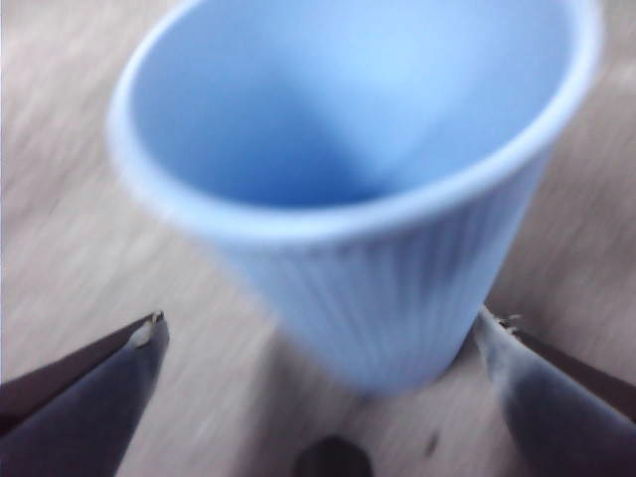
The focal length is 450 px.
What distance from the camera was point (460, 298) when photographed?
87 mm

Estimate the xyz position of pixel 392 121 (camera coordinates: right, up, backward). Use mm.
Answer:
(18, 31, -121)

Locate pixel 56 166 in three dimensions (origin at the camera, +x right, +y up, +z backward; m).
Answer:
(-0.148, 0.039, -0.248)

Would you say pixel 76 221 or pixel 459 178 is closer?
pixel 459 178

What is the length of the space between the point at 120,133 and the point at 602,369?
0.146 meters

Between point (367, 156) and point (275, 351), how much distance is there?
0.254 feet

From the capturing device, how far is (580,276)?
156 mm

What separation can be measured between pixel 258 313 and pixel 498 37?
0.123m

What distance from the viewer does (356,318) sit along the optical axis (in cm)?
8.1

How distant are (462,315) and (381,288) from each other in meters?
0.037

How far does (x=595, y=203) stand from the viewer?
0.564ft

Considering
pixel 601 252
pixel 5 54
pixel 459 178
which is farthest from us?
pixel 5 54

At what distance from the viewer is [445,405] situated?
140mm

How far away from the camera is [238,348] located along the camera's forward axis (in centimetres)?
16.4

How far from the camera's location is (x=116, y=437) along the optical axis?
10.4 cm

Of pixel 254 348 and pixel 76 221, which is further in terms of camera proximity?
pixel 76 221

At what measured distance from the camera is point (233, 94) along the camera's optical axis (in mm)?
102
